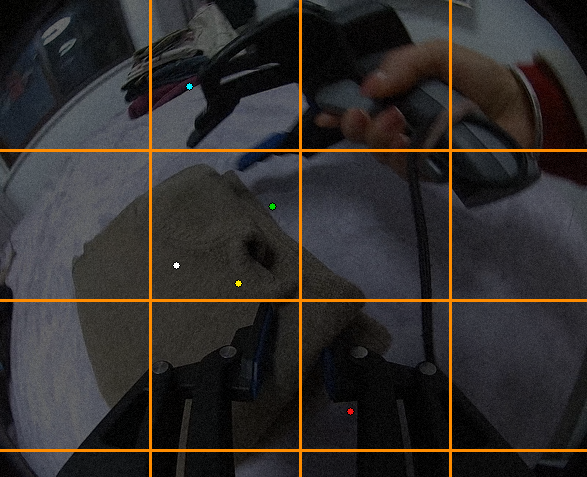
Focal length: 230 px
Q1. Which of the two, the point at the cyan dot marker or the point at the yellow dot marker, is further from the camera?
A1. The point at the cyan dot marker.

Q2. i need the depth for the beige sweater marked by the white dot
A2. 142 millimetres.

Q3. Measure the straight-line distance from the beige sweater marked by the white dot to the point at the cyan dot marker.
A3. 733 millimetres.

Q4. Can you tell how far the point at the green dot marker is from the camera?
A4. 218 millimetres.

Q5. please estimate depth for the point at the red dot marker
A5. 116 millimetres.

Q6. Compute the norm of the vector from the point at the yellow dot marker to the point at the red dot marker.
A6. 110 millimetres.

